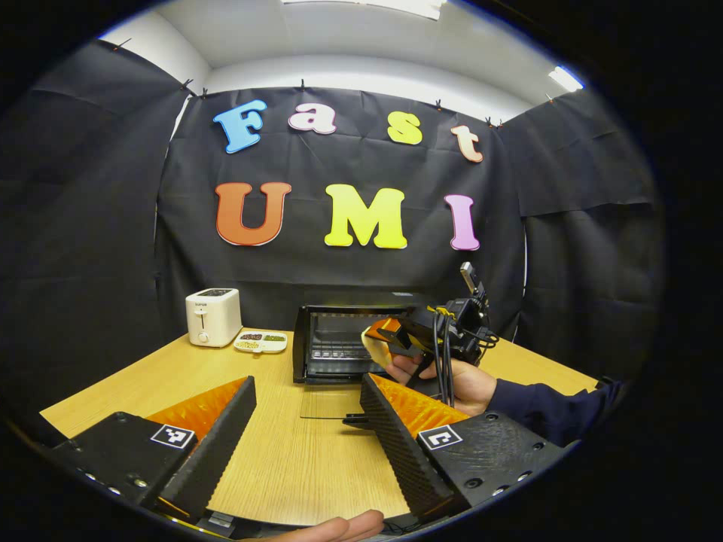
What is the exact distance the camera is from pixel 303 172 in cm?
84.4

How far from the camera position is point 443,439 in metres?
0.07

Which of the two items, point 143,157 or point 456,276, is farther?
point 456,276

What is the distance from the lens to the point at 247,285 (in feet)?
2.59

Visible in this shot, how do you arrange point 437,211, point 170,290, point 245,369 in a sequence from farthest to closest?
point 437,211 > point 170,290 > point 245,369

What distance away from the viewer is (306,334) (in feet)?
1.29

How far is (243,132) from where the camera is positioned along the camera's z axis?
773mm

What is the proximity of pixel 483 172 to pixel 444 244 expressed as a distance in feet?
1.72

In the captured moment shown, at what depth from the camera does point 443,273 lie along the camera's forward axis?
3.158ft

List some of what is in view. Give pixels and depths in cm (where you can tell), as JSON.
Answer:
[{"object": "small divided snack tray", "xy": [261, 342], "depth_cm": 55.4}, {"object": "white toaster", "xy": [213, 316], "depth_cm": 48.9}, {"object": "light wood-grain table", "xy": [286, 452], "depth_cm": 21.4}, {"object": "electric oven", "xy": [335, 342]}]

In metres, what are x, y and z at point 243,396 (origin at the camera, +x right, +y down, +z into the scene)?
(-0.063, 0.081, 0.106)

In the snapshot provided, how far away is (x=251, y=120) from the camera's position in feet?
2.56

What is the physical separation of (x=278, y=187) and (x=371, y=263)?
1.563ft

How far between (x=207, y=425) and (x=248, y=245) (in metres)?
0.82

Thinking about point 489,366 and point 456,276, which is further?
point 456,276

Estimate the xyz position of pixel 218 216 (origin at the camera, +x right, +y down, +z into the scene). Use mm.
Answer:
(-523, -239, 759)

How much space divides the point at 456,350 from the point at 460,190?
0.95 metres

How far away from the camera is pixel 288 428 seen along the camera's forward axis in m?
0.27
